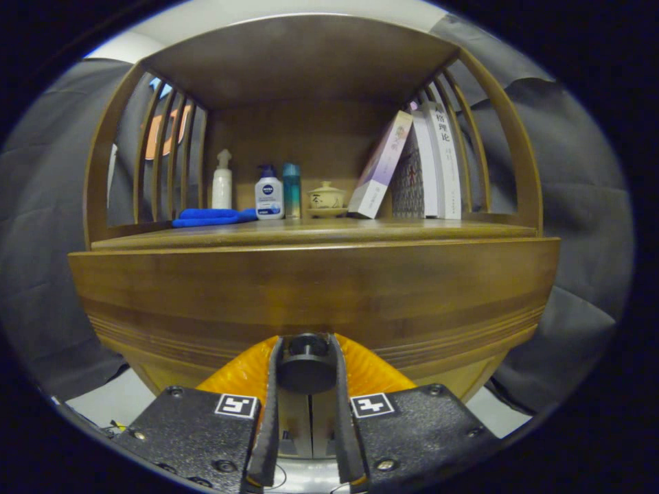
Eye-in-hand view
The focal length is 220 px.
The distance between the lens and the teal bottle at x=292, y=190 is 0.46 m.
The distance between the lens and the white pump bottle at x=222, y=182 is 0.43 m.
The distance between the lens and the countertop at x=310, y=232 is 0.16 m.
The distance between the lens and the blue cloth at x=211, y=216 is 0.35 m.
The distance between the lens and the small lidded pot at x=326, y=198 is 0.41 m.
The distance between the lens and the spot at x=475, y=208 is 0.30 m.
